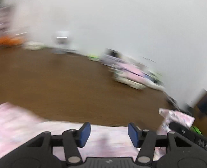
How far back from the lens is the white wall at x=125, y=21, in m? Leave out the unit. 0.675
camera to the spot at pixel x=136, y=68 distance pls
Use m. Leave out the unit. 0.613
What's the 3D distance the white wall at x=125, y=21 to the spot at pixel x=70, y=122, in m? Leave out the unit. 0.680
